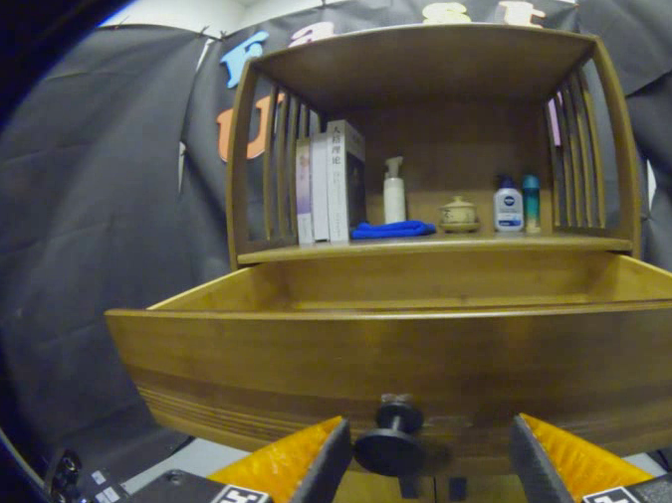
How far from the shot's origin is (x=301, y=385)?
0.555 feet

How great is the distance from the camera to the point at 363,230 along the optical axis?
0.603 meters

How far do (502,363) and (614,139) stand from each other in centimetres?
39.5

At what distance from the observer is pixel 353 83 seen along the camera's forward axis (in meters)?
0.581

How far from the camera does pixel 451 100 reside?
643 mm

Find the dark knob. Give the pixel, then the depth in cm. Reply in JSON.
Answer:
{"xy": [392, 436], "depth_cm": 12.2}

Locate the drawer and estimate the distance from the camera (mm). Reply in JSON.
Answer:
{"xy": [439, 352], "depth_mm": 140}

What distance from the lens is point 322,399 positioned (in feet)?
0.544

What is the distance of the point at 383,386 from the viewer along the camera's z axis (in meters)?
0.152

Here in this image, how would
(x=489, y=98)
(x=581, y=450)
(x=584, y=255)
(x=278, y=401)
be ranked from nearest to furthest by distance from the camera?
(x=581, y=450) < (x=278, y=401) < (x=584, y=255) < (x=489, y=98)

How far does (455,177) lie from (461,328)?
24.23 inches

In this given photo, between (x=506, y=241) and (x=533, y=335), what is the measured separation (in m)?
0.236

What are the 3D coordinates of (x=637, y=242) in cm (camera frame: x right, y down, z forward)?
(34.9, -3.1, 25.6)

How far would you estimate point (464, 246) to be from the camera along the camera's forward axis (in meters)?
0.343

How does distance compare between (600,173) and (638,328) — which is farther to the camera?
(600,173)

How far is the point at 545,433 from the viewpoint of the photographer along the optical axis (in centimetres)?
8.7

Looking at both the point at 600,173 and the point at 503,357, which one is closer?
the point at 503,357

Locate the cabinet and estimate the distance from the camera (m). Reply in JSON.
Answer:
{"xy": [429, 133], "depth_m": 0.680}

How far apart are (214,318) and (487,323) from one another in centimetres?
15.5

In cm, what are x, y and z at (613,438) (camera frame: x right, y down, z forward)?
(16.2, 13.2, 10.6)
